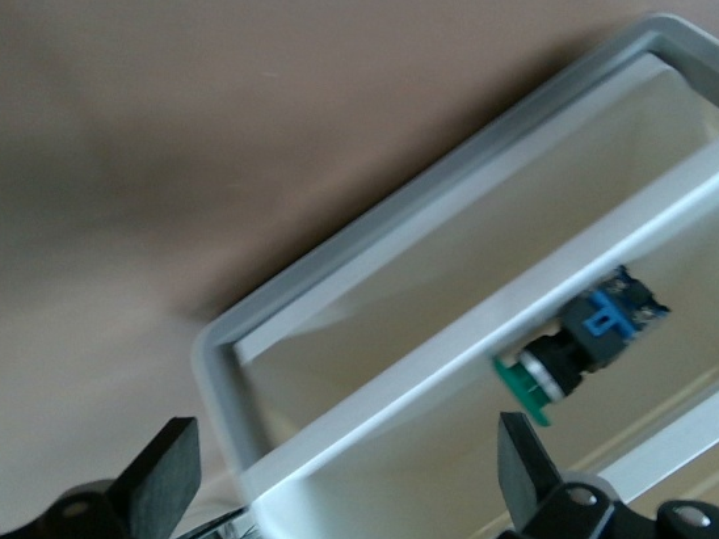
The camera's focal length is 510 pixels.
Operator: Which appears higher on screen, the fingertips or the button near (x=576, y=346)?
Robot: the button near (x=576, y=346)
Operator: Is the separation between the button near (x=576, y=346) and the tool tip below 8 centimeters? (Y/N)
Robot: N
